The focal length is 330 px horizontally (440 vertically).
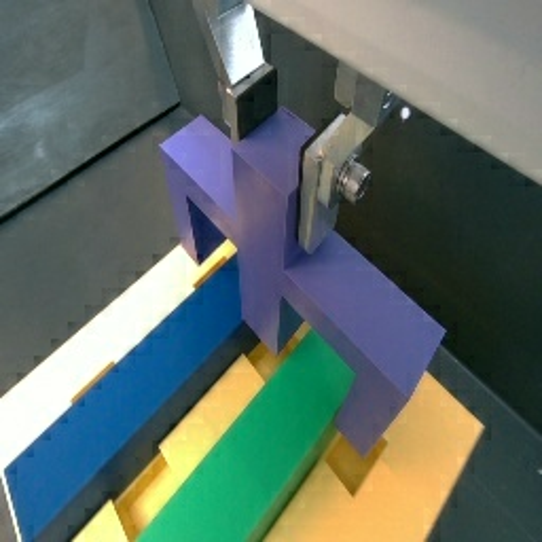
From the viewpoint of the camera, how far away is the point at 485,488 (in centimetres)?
22.9

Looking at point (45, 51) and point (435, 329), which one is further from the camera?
point (45, 51)

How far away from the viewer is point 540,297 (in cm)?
21.9

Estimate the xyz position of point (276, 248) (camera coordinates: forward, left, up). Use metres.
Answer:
(0.144, -0.005, 0.007)

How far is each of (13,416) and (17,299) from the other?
0.496 ft

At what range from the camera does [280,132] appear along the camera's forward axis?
138 mm

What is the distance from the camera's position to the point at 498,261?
232 mm

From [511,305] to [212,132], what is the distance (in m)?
0.225

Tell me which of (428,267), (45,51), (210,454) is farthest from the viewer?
(45,51)

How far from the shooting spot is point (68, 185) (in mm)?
416

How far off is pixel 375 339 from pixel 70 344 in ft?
0.714

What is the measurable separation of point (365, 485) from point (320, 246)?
109 millimetres

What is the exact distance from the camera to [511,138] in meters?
0.060

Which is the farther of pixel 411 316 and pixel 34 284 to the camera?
pixel 34 284

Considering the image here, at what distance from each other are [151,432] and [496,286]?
247mm

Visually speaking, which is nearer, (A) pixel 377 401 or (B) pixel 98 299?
(A) pixel 377 401

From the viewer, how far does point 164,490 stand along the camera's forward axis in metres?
0.213

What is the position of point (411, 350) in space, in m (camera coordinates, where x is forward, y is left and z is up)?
(0.131, -0.058, -0.024)

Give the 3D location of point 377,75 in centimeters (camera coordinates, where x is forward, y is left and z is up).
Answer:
(7.3, -2.5, 3.3)

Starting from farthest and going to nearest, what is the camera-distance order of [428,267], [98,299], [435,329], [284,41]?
[98,299] > [284,41] > [428,267] > [435,329]

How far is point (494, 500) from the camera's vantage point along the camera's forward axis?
225 millimetres

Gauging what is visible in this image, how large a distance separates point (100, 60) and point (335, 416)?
0.457 m

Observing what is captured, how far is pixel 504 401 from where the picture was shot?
0.837 feet
